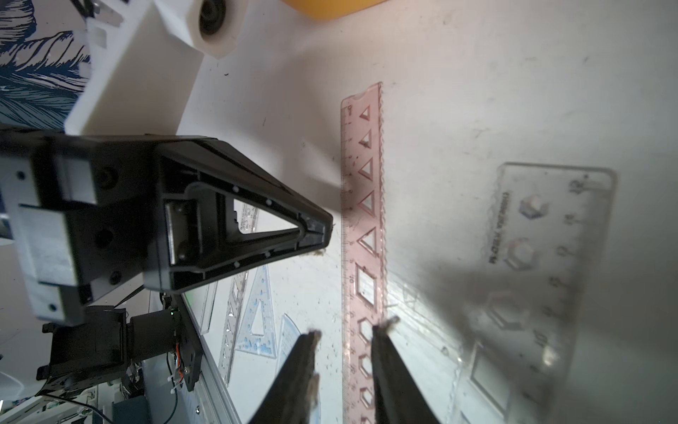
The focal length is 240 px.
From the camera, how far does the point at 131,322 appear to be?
346 millimetres

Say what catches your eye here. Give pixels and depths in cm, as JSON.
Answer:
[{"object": "pink ruler", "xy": [363, 220], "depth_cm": 14.0}]

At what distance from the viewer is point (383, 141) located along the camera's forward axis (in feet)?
0.430

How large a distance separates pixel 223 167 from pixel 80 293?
6.4 centimetres

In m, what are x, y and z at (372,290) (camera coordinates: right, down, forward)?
(0.019, 0.042, 0.134)

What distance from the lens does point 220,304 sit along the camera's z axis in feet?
0.931

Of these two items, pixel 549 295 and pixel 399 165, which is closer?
pixel 549 295

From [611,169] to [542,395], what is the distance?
0.246ft

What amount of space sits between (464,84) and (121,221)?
0.488 ft

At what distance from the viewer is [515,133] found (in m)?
0.091

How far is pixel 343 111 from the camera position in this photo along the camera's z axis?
0.152m

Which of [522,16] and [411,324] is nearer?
[522,16]

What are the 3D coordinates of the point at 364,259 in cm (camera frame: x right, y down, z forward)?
(1.5, 2.7, 13.9)

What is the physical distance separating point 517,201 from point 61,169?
0.156 metres

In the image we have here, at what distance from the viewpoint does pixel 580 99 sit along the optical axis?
78 mm

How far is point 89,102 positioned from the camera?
92mm

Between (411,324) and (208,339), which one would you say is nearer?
(411,324)

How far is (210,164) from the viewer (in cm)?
9.9
